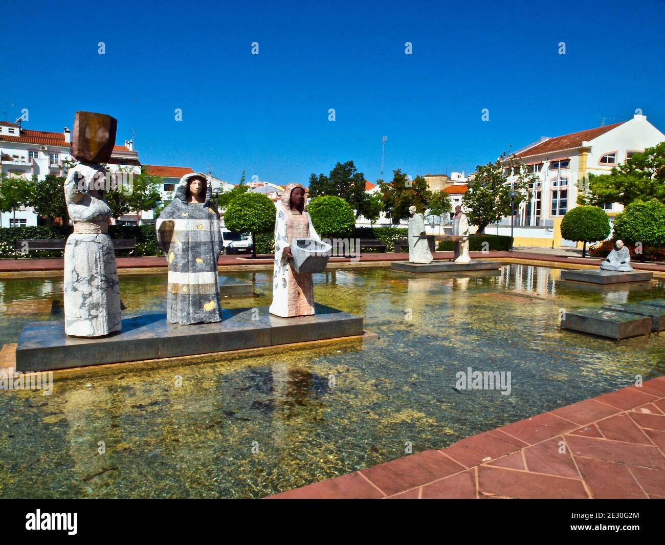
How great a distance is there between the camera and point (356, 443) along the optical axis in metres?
3.60

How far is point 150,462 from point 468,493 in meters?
2.08

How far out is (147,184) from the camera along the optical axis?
112 ft

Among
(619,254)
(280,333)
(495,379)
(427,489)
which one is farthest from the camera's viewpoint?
(619,254)

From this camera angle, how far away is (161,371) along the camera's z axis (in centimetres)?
523

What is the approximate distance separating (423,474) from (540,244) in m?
36.3

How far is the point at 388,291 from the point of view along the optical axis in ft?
38.0

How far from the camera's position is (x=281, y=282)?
6.59 metres

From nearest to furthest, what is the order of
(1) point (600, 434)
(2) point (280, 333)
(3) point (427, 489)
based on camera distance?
(3) point (427, 489)
(1) point (600, 434)
(2) point (280, 333)

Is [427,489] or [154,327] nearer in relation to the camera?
[427,489]

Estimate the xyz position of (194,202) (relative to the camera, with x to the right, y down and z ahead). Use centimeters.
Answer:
(-169, -85, 591)

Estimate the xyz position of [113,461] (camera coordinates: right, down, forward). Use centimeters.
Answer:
(-149, 128, 328)

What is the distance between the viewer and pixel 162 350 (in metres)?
5.49

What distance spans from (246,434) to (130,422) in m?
1.00

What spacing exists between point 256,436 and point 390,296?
7402mm

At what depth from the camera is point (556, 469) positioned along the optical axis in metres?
3.11

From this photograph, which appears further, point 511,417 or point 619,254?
point 619,254

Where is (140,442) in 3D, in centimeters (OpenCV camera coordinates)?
(-142, 126, 358)

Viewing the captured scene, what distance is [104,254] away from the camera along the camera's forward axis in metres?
5.15

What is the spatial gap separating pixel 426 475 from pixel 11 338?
621 cm

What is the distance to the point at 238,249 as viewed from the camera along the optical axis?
23.9 metres

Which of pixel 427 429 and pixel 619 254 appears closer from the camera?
pixel 427 429

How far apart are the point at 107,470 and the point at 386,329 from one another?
491 cm
